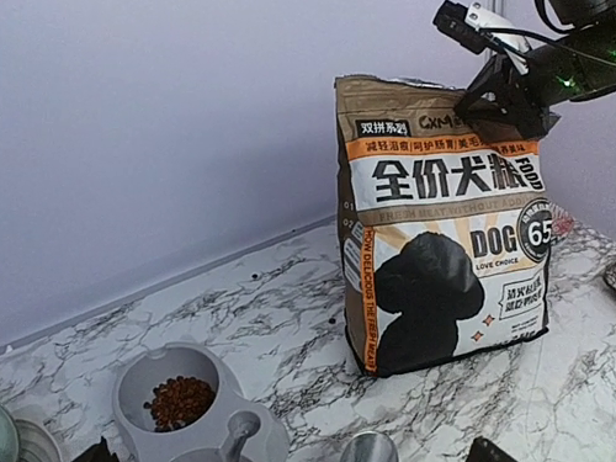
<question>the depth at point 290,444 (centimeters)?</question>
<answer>roughly 41.4 cm</answer>
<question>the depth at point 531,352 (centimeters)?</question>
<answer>roughly 48.9 cm</answer>
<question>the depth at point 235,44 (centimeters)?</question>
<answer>roughly 57.1 cm</answer>
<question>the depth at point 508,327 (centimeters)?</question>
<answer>roughly 44.9 cm</answer>
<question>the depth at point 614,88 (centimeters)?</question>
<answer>roughly 28.6 cm</answer>
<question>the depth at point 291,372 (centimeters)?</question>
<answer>roughly 49.7 cm</answer>
